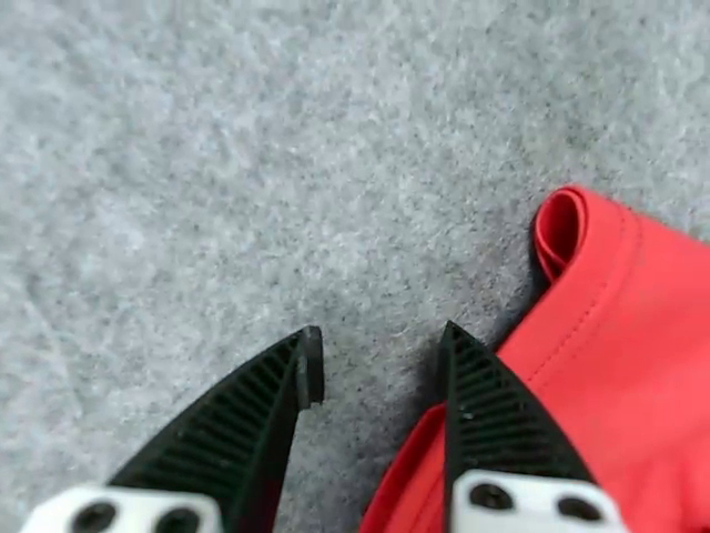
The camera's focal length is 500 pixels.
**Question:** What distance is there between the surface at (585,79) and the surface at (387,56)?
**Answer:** The distance is about 5.3 cm.

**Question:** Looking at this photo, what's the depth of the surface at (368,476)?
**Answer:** Looks like 13.9 cm.

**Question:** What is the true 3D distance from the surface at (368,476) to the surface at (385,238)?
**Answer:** approx 6.7 cm

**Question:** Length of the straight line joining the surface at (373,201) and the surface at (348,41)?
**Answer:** Estimated: 3.6 cm.

